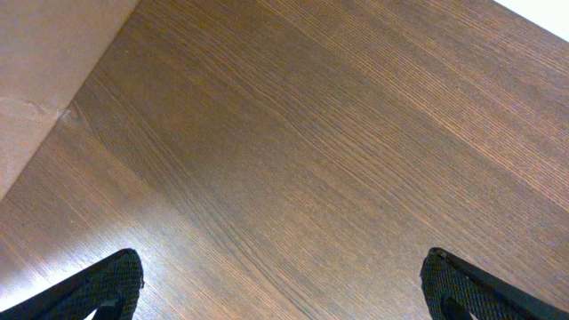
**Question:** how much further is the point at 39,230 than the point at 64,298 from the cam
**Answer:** 0.347 m

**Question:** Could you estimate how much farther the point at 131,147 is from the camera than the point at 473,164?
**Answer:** 0.075 m

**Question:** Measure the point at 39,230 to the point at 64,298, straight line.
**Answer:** 0.467 m

